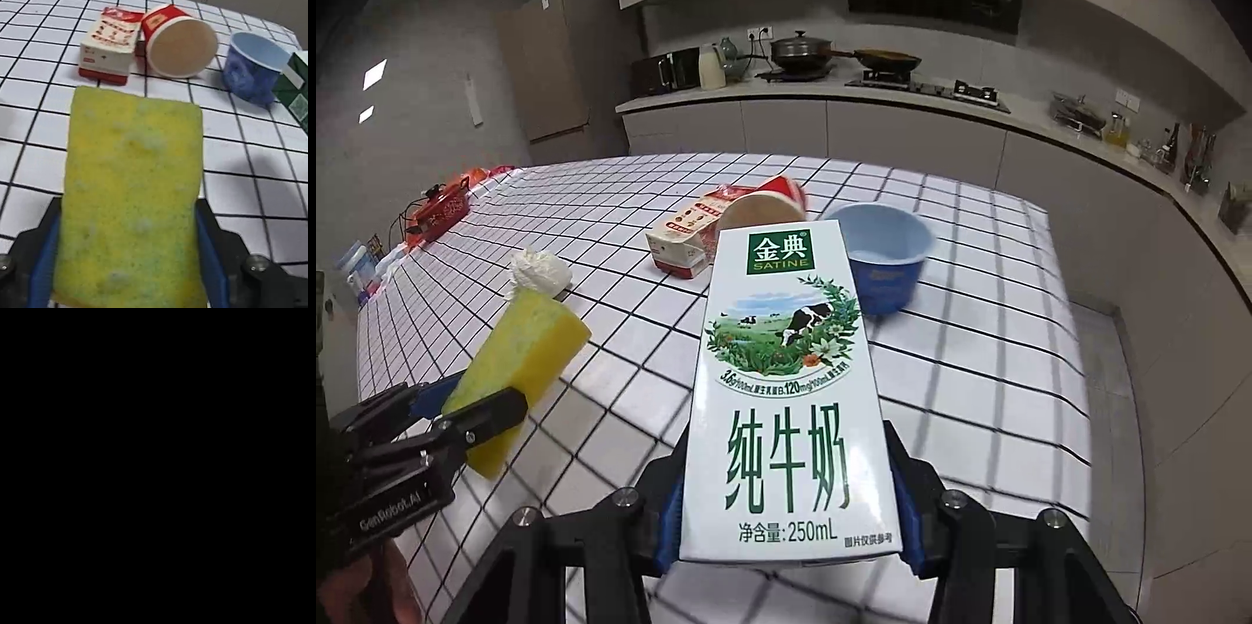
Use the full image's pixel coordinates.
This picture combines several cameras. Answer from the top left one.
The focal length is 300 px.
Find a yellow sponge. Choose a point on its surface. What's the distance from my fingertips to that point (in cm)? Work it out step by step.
Where the fingertips would meet: pixel (126, 207), depth ≈ 13.1 cm
Yellow sponge: pixel (132, 202), depth ≈ 11.2 cm
Ahead = object depth − fingertip depth = 11.2 − 13.1 = -1.9 cm
Right of the fingertips ≈ 0.2 cm
Down from the fingertips ≈ -0.7 cm
Straight-line distance = √(ahead² + right² + down²) = √((-1.9)² + 0.2² + (-0.7)²) = 2.0 cm
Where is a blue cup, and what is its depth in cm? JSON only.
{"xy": [254, 67], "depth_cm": 27.3}
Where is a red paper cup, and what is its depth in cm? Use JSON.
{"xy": [176, 40], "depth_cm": 28.6}
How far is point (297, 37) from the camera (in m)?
1.583
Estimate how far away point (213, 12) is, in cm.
48.2
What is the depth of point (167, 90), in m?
0.295
